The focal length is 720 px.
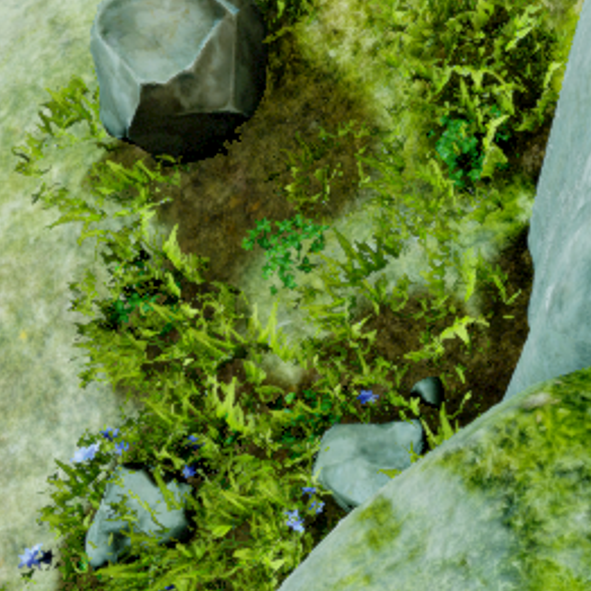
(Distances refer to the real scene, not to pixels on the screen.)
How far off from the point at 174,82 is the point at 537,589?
3.65m

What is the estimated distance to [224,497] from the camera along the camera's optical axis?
4.32m

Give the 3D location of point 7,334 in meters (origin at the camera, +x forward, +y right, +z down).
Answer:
(5.26, -1.93, 0.25)

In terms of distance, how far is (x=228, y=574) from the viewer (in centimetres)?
411

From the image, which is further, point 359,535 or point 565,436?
point 359,535

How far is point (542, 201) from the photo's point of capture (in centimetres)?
397

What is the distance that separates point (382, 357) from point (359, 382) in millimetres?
209

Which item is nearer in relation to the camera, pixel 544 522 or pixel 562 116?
pixel 544 522

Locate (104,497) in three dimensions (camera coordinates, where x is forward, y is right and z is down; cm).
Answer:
(439, -106, 114)

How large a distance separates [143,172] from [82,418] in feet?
5.54

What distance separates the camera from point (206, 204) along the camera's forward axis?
521cm

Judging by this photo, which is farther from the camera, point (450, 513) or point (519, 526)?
point (450, 513)

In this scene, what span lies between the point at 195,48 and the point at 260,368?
2042 mm

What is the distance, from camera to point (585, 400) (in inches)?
67.7

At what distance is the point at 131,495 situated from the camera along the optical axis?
446 cm

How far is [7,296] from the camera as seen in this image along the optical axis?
5.33 metres

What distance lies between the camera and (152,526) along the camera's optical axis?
4.42m

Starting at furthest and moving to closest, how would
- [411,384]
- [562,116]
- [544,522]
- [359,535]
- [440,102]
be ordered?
[440,102]
[411,384]
[562,116]
[359,535]
[544,522]

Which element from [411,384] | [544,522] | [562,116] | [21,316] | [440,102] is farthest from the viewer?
[21,316]

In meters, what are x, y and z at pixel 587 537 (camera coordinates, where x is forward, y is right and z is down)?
(1.59, 0.66, 0.54)

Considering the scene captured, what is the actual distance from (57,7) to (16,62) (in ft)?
1.84

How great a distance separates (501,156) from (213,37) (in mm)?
2006

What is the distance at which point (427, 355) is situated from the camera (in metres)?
4.42
